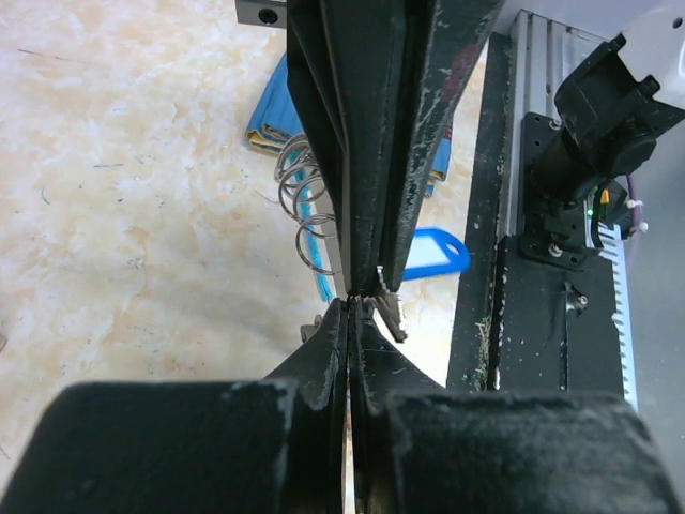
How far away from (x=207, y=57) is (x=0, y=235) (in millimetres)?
262

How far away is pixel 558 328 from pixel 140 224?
37.3cm

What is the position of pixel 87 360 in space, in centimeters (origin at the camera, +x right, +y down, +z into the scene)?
(-18.5, 7.3, 29.4)

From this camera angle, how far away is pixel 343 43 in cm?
8.4

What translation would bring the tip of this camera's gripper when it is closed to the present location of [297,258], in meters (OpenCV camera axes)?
(-0.044, -0.018, 0.209)

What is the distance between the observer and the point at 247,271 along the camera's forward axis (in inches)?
13.65

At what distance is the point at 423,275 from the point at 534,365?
258mm

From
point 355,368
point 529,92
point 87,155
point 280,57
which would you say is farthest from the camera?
point 529,92

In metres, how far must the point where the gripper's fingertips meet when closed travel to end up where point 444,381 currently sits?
0.22

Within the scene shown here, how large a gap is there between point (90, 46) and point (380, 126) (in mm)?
466

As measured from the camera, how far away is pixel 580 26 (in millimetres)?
592

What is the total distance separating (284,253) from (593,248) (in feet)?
0.98

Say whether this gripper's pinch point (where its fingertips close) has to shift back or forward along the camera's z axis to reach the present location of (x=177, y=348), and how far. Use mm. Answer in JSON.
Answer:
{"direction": "forward", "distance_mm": 160}

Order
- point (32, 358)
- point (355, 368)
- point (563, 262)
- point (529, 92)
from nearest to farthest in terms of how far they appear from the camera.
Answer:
point (355, 368) < point (32, 358) < point (563, 262) < point (529, 92)

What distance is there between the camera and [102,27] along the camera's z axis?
0.44m

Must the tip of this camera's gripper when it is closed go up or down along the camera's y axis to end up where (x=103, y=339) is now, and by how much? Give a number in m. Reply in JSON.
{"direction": "down", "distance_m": 0.041}

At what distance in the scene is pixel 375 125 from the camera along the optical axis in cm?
9.1

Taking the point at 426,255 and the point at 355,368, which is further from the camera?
the point at 426,255

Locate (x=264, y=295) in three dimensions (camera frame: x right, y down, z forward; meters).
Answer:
(-0.067, 0.030, 0.340)

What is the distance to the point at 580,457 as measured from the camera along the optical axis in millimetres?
30

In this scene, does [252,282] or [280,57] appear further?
[280,57]

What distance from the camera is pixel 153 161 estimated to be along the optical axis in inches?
14.83

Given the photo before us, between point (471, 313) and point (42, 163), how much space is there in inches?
15.73

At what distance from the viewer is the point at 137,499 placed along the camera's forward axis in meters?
0.03

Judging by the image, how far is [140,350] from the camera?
304mm

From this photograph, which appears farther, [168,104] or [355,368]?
[168,104]

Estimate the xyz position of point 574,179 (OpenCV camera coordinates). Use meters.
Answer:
(0.212, -0.073, 0.389)
